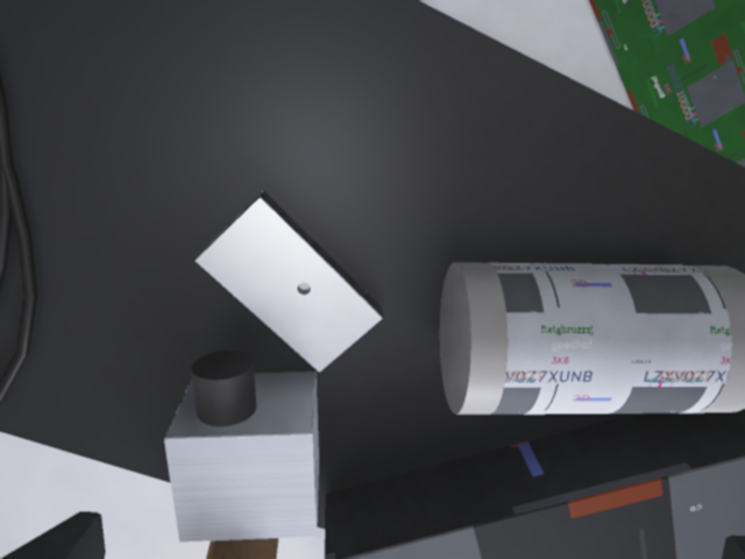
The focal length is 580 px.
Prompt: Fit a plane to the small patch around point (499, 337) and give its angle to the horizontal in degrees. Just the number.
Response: 27

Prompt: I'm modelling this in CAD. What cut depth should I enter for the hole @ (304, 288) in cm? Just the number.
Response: 0.7

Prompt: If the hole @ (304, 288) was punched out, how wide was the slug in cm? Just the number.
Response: 0.7

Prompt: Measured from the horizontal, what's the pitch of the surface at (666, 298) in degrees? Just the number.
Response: 55

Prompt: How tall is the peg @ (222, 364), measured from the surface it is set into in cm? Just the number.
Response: 2.4

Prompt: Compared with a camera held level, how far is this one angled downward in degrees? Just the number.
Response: 69

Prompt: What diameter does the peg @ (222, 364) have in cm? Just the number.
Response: 2.8

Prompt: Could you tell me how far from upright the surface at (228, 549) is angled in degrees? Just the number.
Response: 0

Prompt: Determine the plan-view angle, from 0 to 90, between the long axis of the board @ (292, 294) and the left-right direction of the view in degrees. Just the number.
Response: 48

